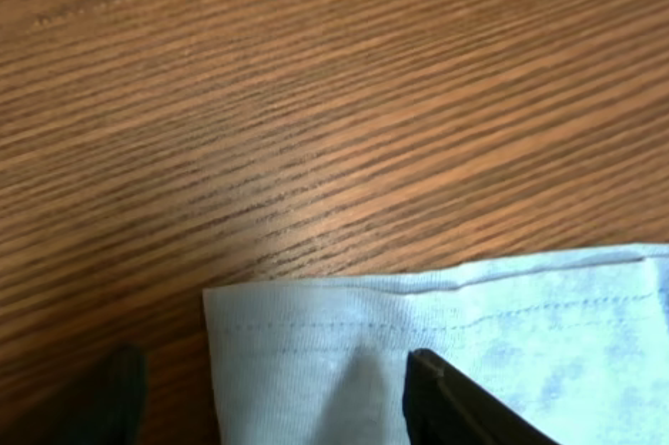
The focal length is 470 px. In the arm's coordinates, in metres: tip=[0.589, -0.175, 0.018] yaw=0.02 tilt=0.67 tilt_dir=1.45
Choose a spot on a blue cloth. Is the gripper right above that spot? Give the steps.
Blue cloth: pixel (585, 330)
Going straight down, the gripper lands at: (265, 355)
Gap right in the image ≈ 0.088 m
Gap up in the image ≈ 0.006 m
Image right, in the arm's axes = (cos(yaw), sin(yaw)) = (cos(0.02), sin(0.02)) = (1.000, 0.020)
Image up, in the arm's axes = (-sin(yaw), cos(yaw)) = (-0.020, 1.000)
Move = gap right * image right + gap up * image up = 0.088 * (1.000, 0.020) + 0.006 * (-0.020, 1.000) = (0.088, 0.008) m
Target = tip + move = (0.589, -0.175) + (0.088, 0.008) = (0.677, -0.167) m
Distance to move = sqrt(0.088^2 + 0.008^2) = 0.088 m
Lined up (within 0.02 m)? 0.088 >= 0.02, so no
